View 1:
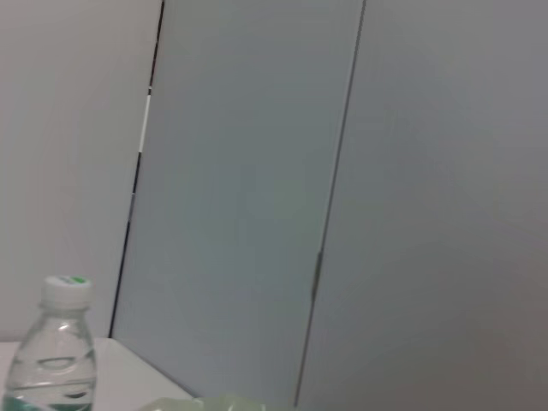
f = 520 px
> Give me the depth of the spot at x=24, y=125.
706 mm
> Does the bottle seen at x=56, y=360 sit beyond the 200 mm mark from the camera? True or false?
True
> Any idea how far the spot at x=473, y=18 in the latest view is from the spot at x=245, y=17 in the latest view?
311 mm
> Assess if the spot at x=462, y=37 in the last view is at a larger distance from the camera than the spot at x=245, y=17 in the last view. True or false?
False
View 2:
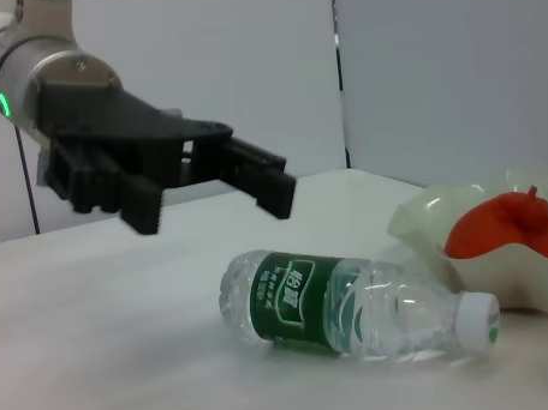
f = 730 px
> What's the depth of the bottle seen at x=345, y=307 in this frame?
436 mm
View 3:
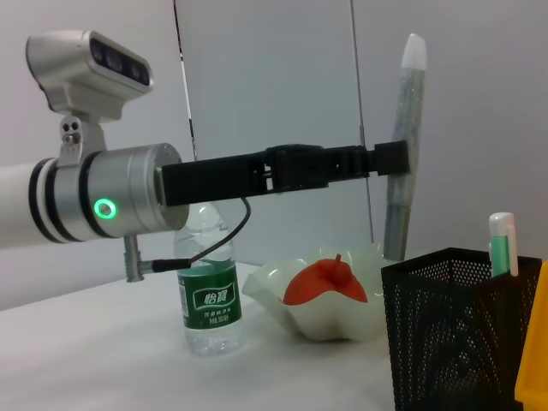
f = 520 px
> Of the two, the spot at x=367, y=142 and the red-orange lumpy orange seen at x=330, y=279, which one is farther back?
The spot at x=367, y=142
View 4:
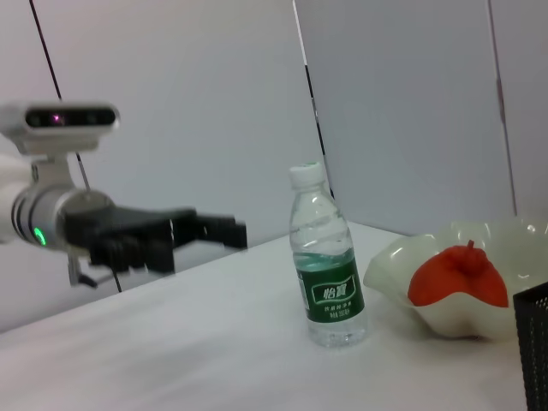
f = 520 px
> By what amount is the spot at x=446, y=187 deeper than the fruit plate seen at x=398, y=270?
113 mm
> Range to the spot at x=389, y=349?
479 mm
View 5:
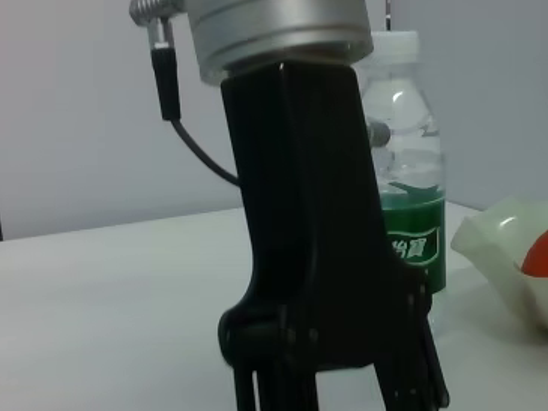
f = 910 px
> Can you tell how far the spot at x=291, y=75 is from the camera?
264 mm
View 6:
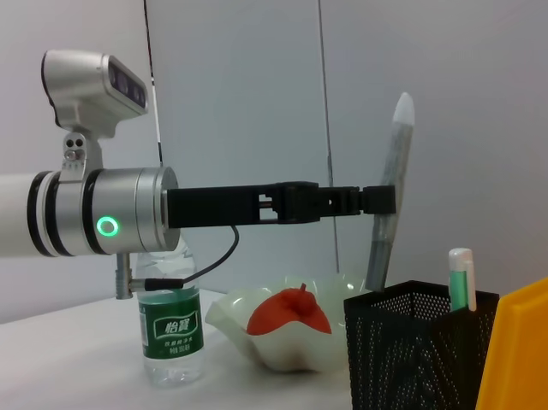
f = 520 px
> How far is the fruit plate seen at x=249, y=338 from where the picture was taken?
478 mm
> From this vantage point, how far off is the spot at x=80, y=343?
656 mm
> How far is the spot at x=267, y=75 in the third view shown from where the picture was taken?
763 mm
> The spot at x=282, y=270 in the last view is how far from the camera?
745 mm
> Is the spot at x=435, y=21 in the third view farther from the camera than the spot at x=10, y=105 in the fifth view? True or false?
False
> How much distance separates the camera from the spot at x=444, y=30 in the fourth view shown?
601 mm
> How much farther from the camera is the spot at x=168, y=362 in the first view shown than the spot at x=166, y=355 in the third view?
164 mm
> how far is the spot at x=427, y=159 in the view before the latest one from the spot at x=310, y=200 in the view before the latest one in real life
254 mm
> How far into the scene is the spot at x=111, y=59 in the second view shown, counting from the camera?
848 mm
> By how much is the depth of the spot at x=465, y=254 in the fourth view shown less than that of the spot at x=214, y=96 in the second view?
424 mm
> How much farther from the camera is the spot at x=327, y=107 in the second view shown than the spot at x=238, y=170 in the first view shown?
332 mm
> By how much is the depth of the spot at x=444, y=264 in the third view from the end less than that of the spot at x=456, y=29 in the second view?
254 mm
